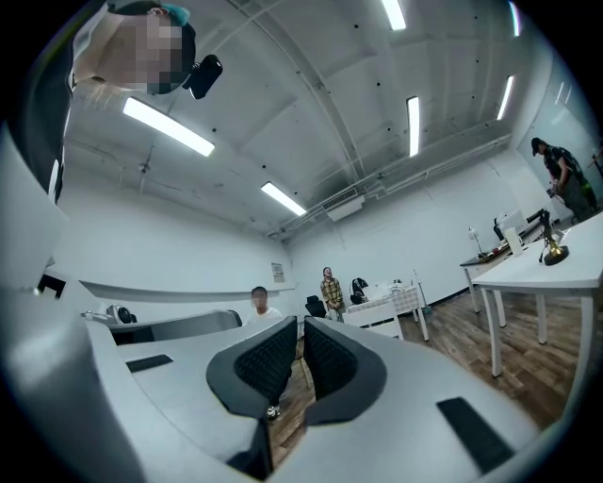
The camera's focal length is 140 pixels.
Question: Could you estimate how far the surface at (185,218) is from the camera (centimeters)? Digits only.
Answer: 218

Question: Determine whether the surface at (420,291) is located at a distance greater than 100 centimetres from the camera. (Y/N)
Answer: Y

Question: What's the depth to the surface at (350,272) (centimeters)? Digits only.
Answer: 363

